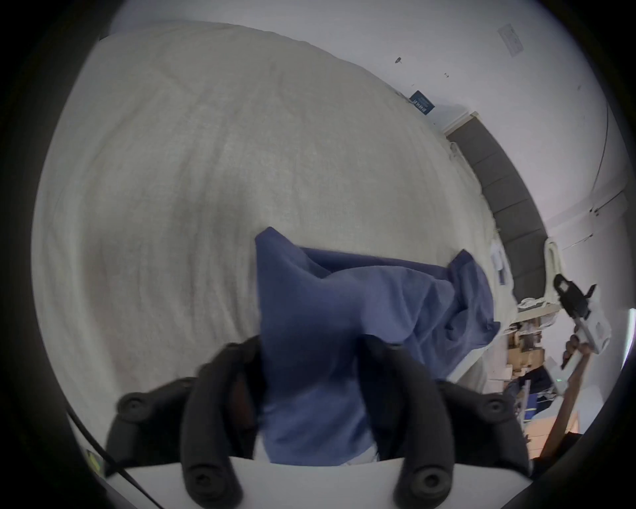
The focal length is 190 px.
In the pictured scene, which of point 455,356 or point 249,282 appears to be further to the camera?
point 455,356

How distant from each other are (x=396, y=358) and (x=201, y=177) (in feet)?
0.54

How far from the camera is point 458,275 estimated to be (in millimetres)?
236

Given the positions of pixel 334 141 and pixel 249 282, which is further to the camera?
pixel 334 141

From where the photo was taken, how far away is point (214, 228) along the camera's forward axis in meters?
0.11

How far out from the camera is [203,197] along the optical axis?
11.0 cm

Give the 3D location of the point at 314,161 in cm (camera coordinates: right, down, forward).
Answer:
(-0.4, -9.3, 17.3)

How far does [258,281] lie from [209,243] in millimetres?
40

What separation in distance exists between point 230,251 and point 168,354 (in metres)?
0.07

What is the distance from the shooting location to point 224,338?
9.3cm

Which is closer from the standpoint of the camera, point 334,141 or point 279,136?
point 279,136

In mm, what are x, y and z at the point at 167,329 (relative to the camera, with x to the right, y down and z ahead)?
(-85, 42, 77)

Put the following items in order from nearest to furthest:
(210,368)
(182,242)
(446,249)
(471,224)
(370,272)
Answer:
(210,368), (182,242), (370,272), (446,249), (471,224)

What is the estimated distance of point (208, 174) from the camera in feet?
0.38

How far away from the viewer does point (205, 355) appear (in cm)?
8.4

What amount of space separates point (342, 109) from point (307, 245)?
26.2cm

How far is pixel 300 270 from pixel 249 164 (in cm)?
9.6

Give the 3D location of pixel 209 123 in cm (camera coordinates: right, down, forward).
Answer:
(-10.0, -12.1, 12.5)

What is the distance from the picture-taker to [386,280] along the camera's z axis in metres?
0.14

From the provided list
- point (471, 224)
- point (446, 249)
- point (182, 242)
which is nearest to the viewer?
point (182, 242)

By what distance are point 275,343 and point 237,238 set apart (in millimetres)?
71

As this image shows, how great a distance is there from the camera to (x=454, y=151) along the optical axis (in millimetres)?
734

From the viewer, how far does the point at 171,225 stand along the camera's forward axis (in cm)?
9.4
